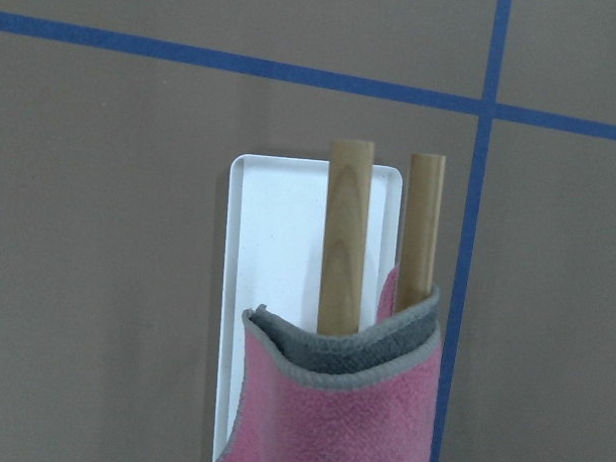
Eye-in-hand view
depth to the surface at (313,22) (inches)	11
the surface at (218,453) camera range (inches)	11
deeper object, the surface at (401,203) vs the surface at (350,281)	surface at (401,203)
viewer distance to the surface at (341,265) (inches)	6
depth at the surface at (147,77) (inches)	10
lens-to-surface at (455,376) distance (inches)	13
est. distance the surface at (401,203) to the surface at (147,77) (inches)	7
